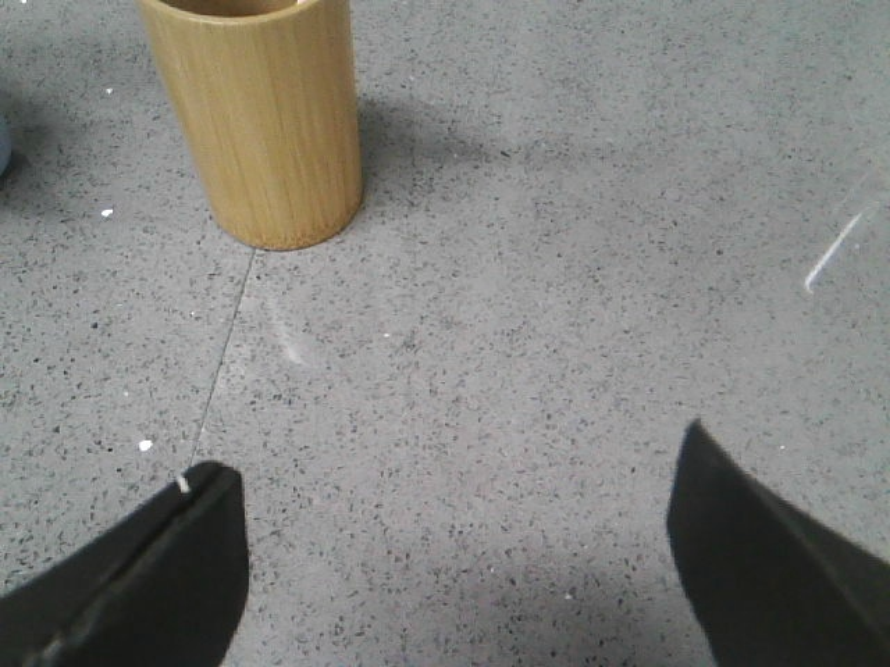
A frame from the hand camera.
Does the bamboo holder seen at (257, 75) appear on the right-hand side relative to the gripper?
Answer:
No.
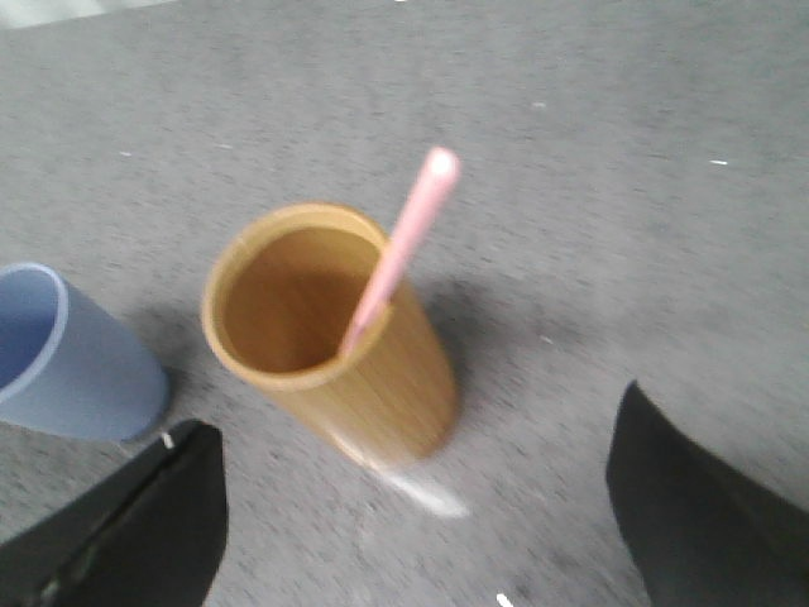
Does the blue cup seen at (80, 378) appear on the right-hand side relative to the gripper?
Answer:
No.
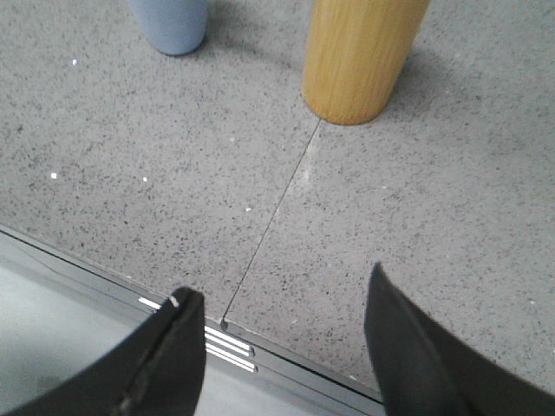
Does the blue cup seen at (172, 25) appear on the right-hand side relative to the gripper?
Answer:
No.
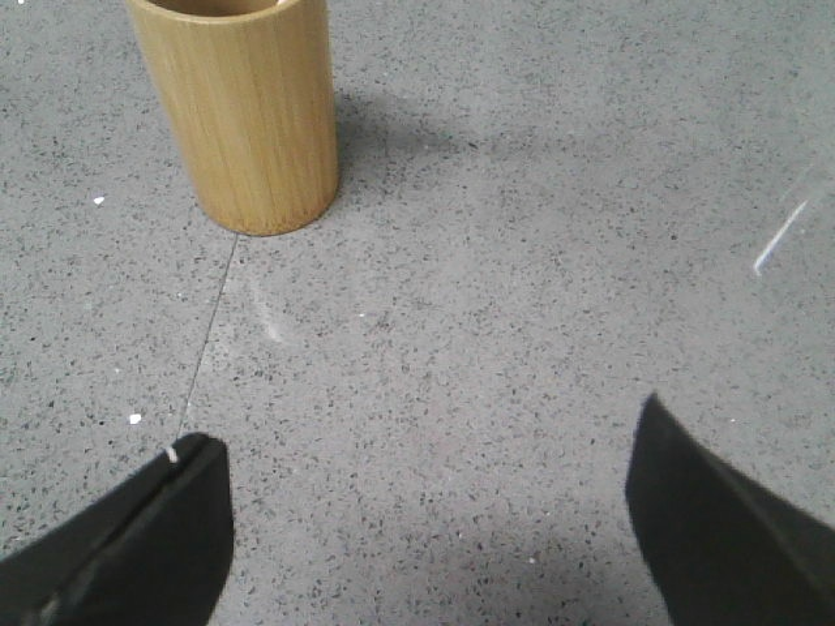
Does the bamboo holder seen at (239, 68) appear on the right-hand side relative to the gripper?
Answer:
No.
